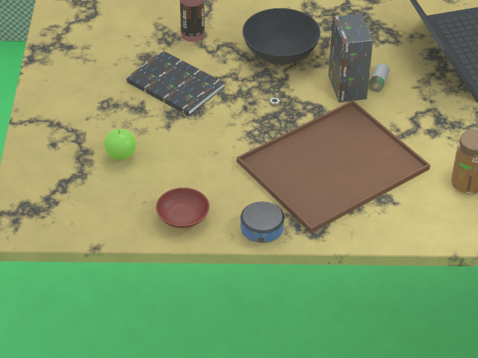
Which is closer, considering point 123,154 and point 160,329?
point 123,154

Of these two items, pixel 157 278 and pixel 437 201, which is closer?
pixel 437 201

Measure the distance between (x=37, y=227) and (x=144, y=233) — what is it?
21.0cm

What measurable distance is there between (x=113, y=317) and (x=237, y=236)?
1034 millimetres

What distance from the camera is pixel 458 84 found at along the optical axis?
268.6 cm

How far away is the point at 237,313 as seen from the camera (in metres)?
3.307

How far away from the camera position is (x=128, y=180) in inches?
96.91

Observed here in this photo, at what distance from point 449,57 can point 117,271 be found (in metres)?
1.294

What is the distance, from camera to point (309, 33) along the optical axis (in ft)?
9.062

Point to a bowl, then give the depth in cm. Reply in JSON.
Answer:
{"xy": [182, 207], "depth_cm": 240.3}

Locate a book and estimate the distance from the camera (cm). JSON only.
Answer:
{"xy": [175, 83], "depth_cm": 266.2}

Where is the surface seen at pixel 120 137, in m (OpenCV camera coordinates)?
(-0.241, -0.084, 2.467)

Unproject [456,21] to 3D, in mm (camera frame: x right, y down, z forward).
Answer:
(509, -369, 2830)

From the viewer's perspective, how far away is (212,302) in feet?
10.939

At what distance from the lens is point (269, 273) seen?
3411mm

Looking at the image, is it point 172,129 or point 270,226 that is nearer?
point 270,226

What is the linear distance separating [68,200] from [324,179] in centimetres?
51.8

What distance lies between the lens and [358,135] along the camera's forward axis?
8.399 ft

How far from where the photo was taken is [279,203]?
241.8cm
